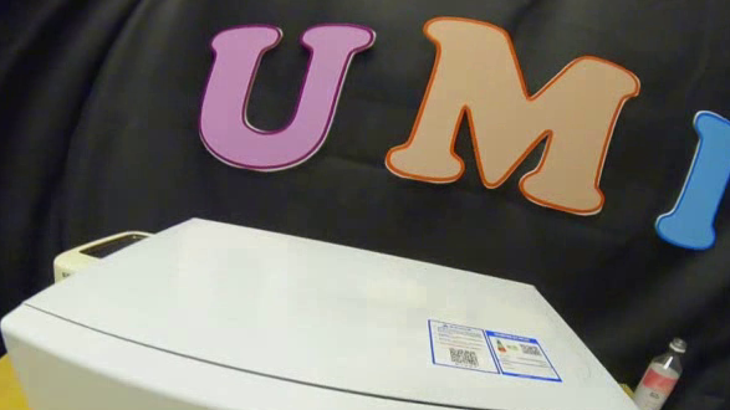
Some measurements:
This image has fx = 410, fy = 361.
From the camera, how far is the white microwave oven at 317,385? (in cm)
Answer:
approx. 15.9 centimetres
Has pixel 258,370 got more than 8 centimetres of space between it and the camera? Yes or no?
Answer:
yes
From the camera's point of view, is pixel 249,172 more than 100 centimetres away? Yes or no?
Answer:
no
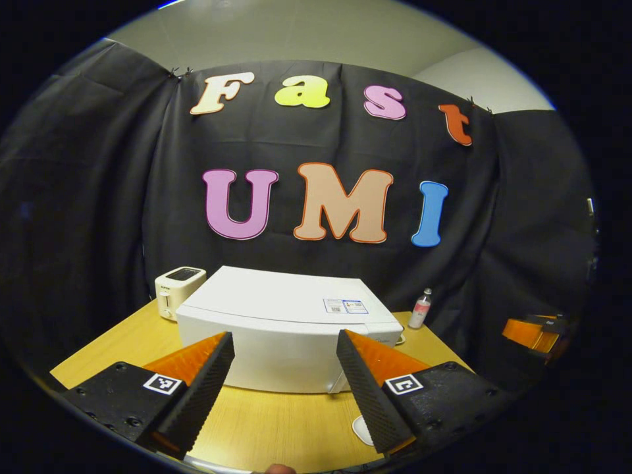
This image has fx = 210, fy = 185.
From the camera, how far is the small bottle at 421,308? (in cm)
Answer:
approx. 64.3 centimetres
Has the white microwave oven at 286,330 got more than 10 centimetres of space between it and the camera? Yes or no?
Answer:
yes
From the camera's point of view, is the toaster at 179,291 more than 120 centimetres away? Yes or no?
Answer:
no
